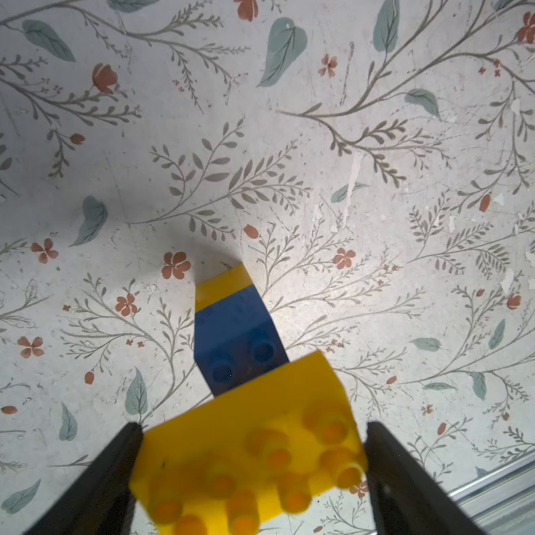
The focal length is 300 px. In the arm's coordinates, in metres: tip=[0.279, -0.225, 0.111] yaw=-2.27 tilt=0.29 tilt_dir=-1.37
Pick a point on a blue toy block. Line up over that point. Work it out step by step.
Blue toy block: at (236, 334)
Where the gripper would land: (250, 437)
Offset right in the picture ≈ -0.001 m
Offset up in the picture ≈ 0.021 m
Picture right, in the arm's axes = (cos(yaw), sin(yaw)) = (cos(-2.27), sin(-2.27)) = (-0.644, -0.765)
Picture up, in the arm's axes = (-sin(yaw), cos(yaw)) = (0.765, -0.644)
Move = offset right × picture right + offset up × picture up = -0.001 × (-0.644, -0.765) + 0.021 × (0.765, -0.644) = (0.017, -0.013) m
New position = tip + move = (0.279, -0.225) + (0.017, -0.013) = (0.296, -0.238) m
Length of the move = √(0.017² + (-0.013)²) = 0.021 m
Already lined up (within 0.02 m)? 0.021 ≥ 0.02, so no
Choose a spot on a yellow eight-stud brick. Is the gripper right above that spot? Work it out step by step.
Yellow eight-stud brick: at (253, 454)
Where the gripper would land: (250, 437)
Offset right in the picture ≈ -0.002 m
Offset up in the picture ≈ 0.007 m (measured parallel to the ground, though from here the point appears below the landing spot)
Picture right, in the arm's axes = (cos(yaw), sin(yaw)) = (cos(-2.27), sin(-2.27)) = (-0.644, -0.765)
Picture up, in the arm's axes = (-sin(yaw), cos(yaw)) = (0.765, -0.644)
Move = offset right × picture right + offset up × picture up = -0.002 × (-0.644, -0.765) + 0.007 × (0.765, -0.644) = (0.007, -0.003) m
New position = tip + move = (0.279, -0.225) + (0.007, -0.003) = (0.286, -0.228) m
Length of the move = √(0.007² + (-0.003)²) = 0.008 m
Lined up (within 0.02 m)? 0.008 < 0.02, so yes
